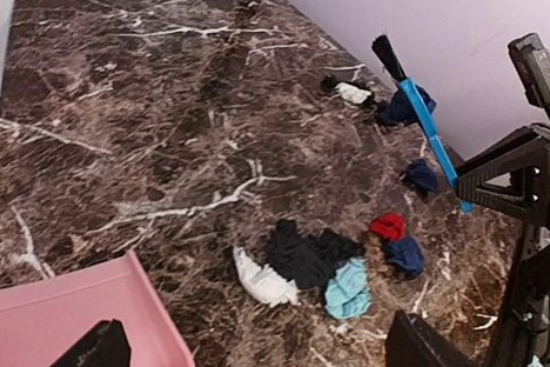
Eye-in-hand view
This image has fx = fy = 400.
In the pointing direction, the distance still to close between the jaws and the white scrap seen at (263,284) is 7 in.
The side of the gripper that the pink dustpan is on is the left.
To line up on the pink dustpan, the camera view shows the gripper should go down.
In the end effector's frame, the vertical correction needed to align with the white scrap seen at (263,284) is 6 in down.
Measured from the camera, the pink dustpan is 8 in away.
